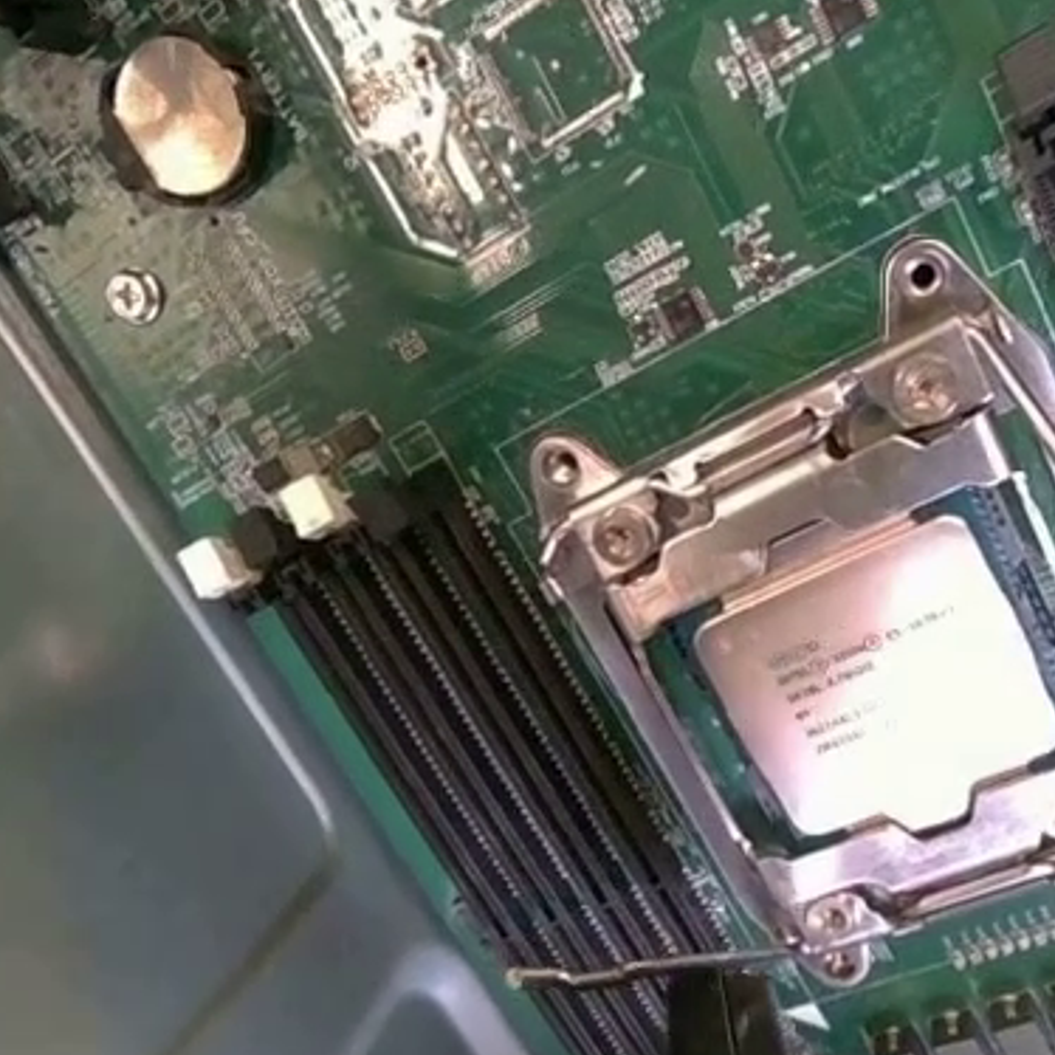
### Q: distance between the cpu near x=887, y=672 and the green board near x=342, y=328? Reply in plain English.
Around 4 inches.

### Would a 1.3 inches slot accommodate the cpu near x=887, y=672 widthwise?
no

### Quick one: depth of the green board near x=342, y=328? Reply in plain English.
6 inches from the camera.

